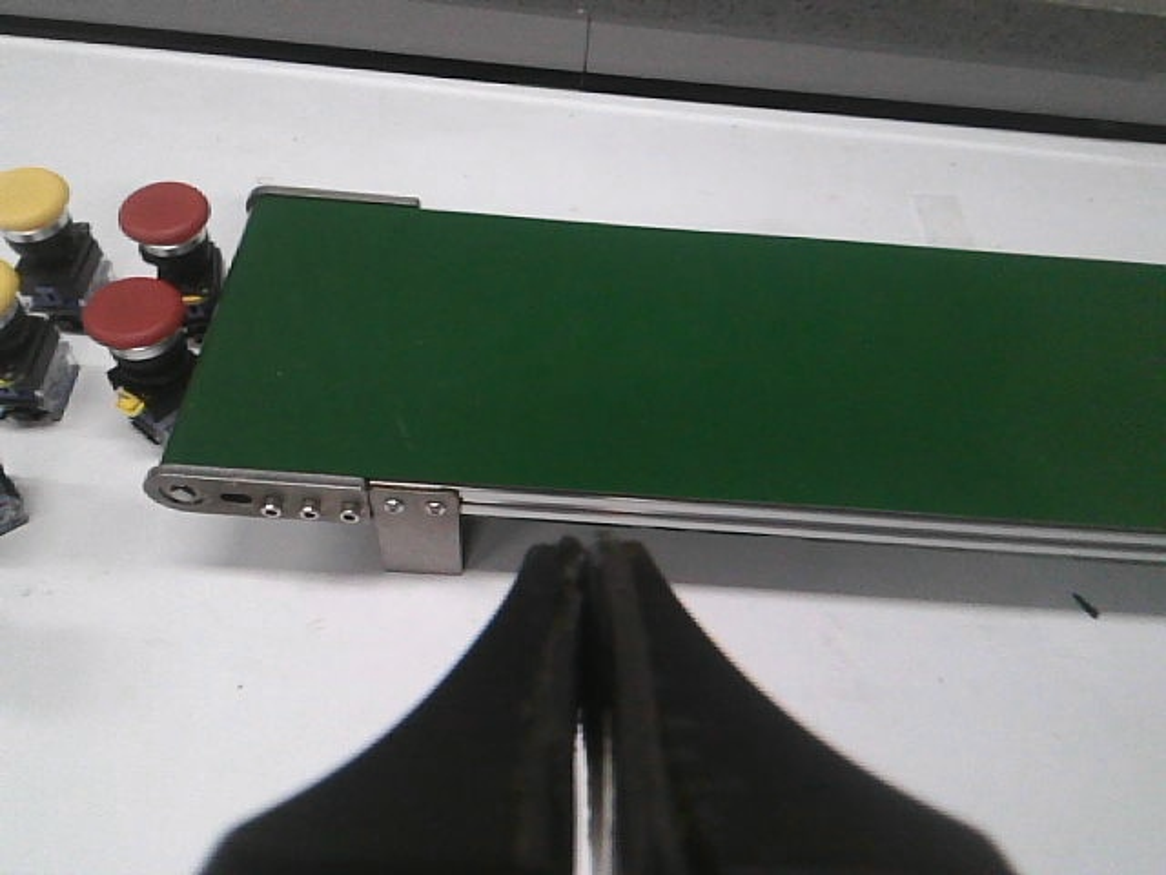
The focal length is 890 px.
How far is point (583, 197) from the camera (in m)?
0.539
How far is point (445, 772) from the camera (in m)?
0.067
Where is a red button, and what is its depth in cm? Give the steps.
Position in the image: (164, 214)
Endpoints: (119, 214), (208, 214)
Apparent size = 208 - 119 = 89 px
Real size ≈ 3.8 cm
Depth = focal length · real size / apparent size = 890 · 3.8 / 89 = 38.0 cm
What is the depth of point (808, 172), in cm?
57.0
